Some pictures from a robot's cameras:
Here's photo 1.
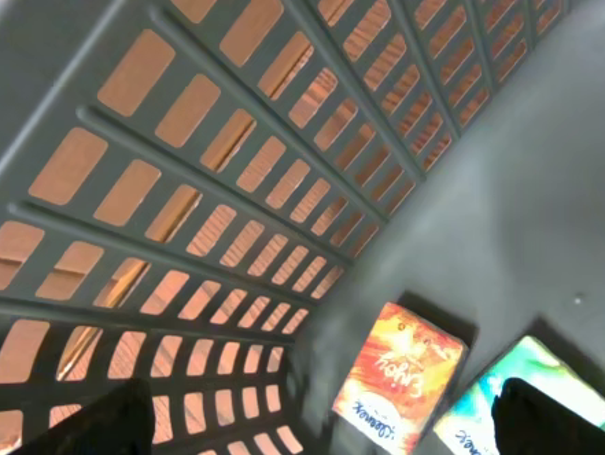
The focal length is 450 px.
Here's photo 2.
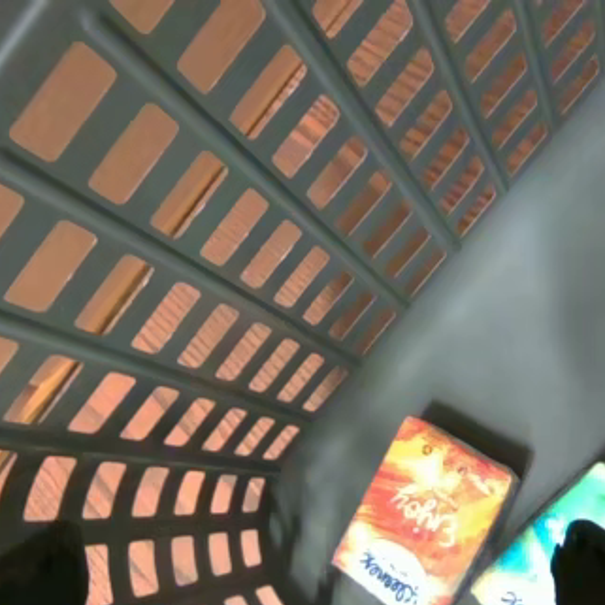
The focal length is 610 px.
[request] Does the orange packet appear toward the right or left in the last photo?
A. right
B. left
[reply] A
